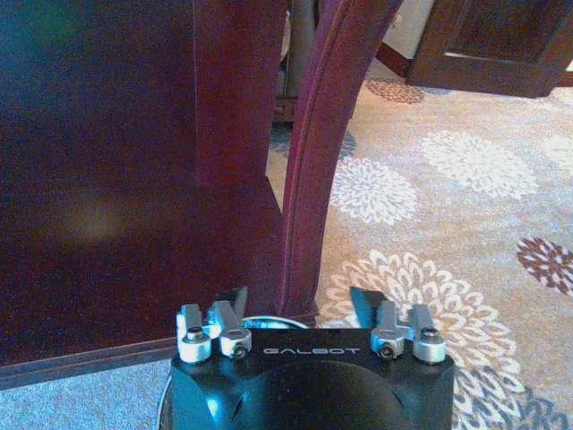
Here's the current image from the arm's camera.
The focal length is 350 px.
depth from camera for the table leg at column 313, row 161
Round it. 0.50m.
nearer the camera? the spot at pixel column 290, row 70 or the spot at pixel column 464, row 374 The spot at pixel column 464, row 374.
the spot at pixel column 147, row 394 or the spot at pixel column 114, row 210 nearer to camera The spot at pixel column 147, row 394.
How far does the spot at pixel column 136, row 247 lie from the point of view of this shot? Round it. 0.74m.
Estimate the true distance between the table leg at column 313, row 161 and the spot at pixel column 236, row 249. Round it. 0.35m.
